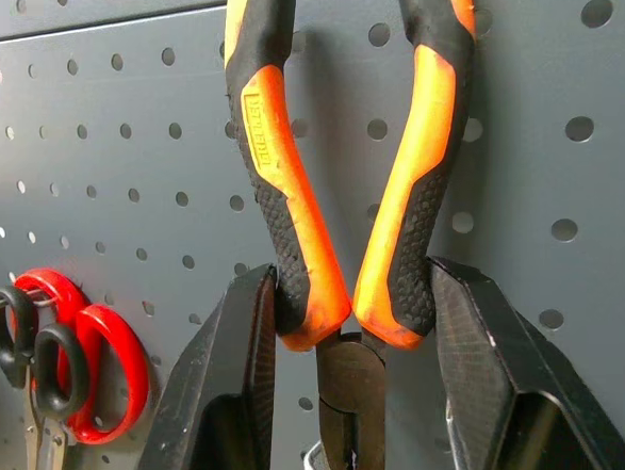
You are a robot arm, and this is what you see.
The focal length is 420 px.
- camera depth of the pegboard at column 125, row 109: 15 centimetres.
- camera depth of pixel column 411, row 341: 9 centimetres.
- camera depth of the pliers at column 311, row 238: 9 centimetres.
- camera depth of pixel column 184, row 408: 6 centimetres.
- camera depth of pixel column 131, row 467: 21 centimetres.
- camera depth of pixel column 210, row 70: 13 centimetres.
- far object pixel column 481, row 130 vs pixel column 161, row 5: Pixel column 161, row 5.
